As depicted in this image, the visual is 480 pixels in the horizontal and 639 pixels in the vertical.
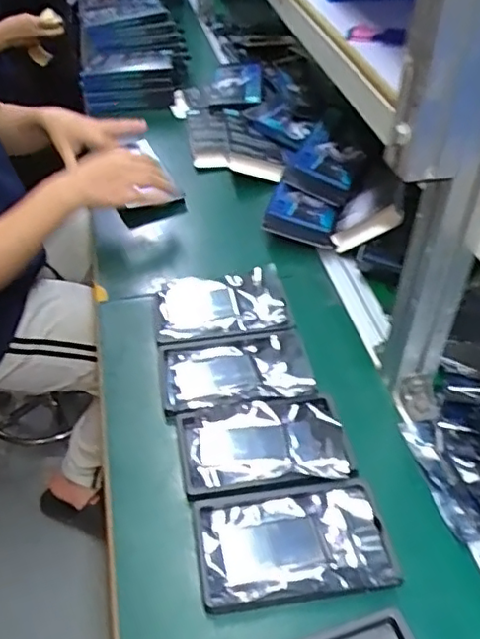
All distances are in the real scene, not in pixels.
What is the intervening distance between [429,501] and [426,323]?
0.158 m

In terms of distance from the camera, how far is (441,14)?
37.0 cm

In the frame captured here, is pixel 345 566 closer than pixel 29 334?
Yes

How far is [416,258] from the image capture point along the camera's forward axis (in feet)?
1.699

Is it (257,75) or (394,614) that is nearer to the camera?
(394,614)

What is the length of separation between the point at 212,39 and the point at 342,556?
120.8 centimetres

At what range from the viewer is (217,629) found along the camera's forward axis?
46.3 cm

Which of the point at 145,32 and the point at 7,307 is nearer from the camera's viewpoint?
the point at 7,307

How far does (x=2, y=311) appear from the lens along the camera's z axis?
99.0cm

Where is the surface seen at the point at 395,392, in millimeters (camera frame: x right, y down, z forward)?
(161, 76, 621)

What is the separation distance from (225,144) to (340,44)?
0.852 feet

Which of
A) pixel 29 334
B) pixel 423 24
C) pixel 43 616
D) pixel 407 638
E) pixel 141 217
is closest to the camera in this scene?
pixel 423 24

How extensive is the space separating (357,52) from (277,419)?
0.458 metres

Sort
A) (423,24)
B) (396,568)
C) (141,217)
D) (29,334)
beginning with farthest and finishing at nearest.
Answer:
(29,334) → (141,217) → (396,568) → (423,24)

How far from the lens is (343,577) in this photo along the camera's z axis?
47.8 centimetres

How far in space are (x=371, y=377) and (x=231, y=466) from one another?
0.193 meters

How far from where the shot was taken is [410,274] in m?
0.533

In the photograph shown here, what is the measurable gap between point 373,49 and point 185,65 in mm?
530

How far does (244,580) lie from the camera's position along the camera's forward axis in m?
0.479

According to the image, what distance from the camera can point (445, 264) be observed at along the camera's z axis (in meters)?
0.509

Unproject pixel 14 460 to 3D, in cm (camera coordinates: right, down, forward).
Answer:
(-51.2, 32.0, 132.3)

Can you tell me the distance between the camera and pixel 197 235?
90.6cm

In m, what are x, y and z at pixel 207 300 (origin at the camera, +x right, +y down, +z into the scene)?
(-0.038, -0.023, 0.709)
